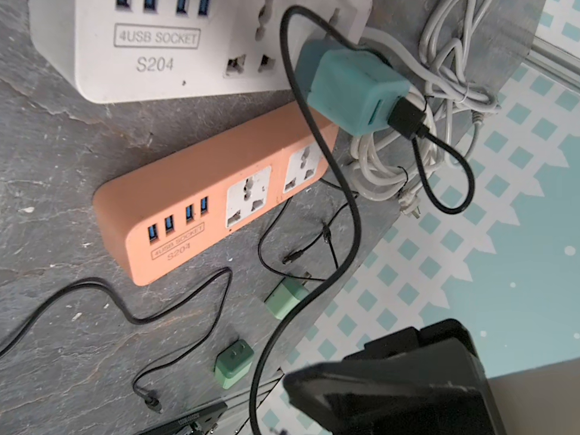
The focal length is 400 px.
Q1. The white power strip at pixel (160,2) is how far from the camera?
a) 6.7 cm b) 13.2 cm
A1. b)

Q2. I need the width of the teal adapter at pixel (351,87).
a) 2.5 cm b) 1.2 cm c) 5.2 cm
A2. c)

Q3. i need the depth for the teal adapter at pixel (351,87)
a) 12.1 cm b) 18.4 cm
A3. b)

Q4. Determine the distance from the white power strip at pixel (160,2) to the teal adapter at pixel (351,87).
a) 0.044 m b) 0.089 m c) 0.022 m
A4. b)

